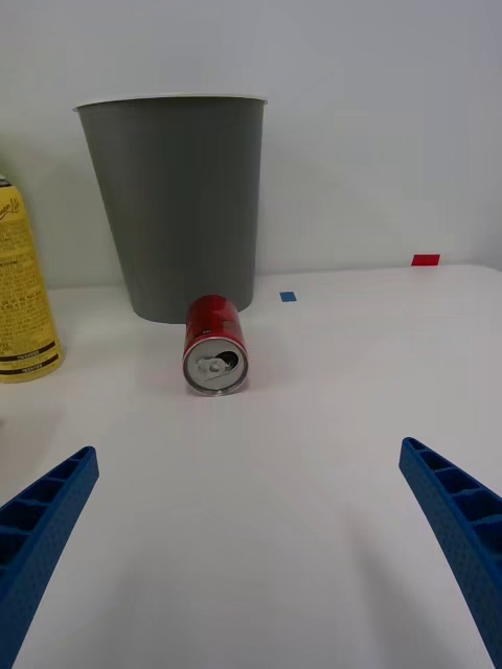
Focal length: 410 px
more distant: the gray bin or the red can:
The gray bin
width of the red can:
0.046 m
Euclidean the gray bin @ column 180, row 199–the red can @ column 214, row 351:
0.178 m
